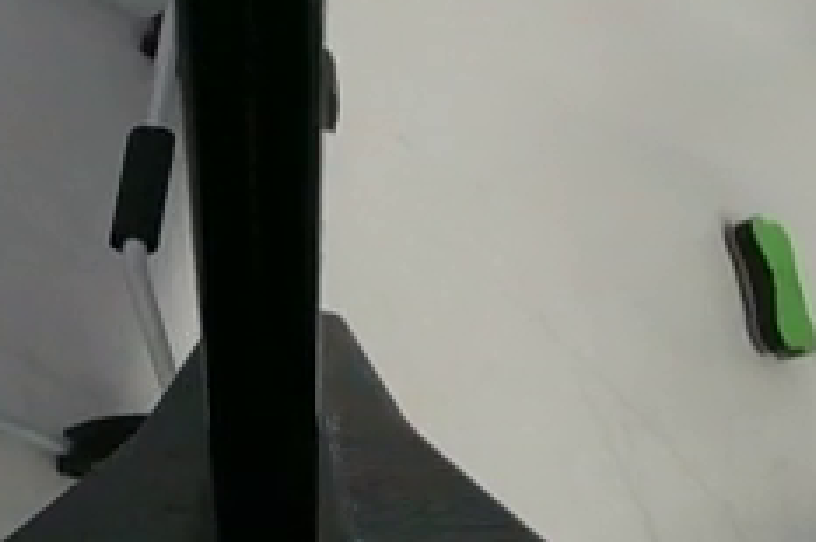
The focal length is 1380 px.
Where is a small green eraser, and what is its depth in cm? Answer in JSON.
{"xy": [775, 288], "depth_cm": 68.8}
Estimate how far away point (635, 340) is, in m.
0.599
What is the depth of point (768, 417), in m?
0.660
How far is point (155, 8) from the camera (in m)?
0.462
